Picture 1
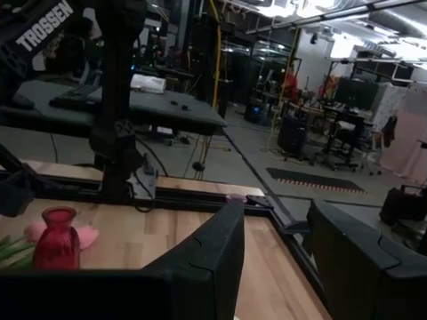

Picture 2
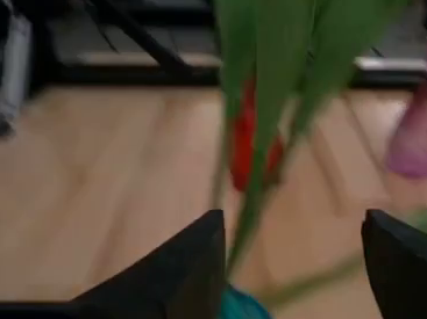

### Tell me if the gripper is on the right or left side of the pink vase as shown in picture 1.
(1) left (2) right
2

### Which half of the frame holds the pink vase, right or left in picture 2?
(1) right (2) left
1

